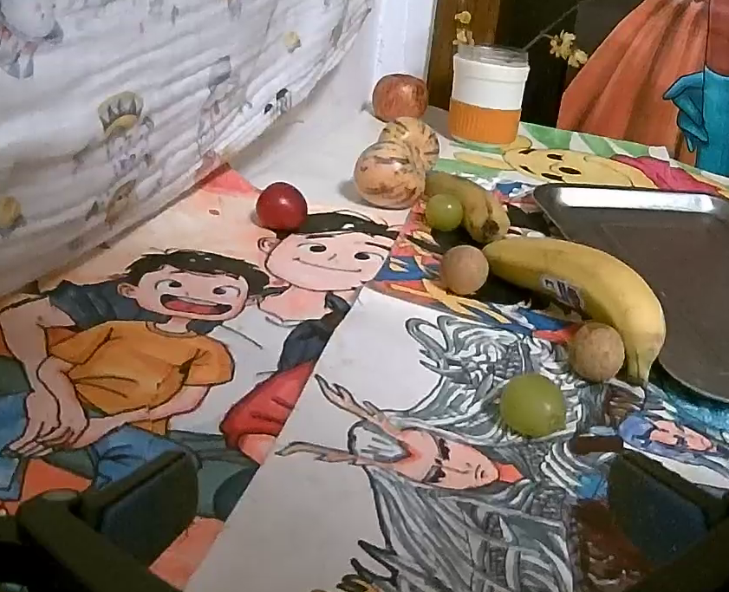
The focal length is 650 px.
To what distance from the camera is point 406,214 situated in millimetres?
461

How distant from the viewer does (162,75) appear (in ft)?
1.009

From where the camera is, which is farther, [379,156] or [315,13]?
[315,13]

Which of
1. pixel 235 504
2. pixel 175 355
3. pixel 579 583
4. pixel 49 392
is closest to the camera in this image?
pixel 579 583

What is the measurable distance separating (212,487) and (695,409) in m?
0.217

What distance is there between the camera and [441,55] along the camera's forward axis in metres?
0.750

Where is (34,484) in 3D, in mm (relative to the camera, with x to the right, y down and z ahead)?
(-109, 61, 185)

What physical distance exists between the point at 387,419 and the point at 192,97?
0.217 m

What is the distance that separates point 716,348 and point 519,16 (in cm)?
73.7

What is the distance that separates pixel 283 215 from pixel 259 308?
0.101 meters

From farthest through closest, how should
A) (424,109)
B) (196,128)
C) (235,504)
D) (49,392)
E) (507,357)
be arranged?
(424,109), (196,128), (507,357), (49,392), (235,504)

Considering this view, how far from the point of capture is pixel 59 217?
25.8 centimetres

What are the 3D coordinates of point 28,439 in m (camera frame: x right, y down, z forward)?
(-0.119, 0.050, 0.201)

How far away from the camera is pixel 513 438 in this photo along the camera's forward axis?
24.3 centimetres

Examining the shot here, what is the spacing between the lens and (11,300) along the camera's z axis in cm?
27.1

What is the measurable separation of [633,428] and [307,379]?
0.455 feet

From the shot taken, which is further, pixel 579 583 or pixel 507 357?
pixel 507 357

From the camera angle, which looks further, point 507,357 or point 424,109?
point 424,109

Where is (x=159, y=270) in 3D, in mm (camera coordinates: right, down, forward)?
(-110, -14, 335)

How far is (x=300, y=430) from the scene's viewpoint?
23.1 centimetres

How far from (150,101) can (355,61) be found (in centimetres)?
44.6

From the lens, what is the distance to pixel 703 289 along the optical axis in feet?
1.291

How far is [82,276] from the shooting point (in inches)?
12.08
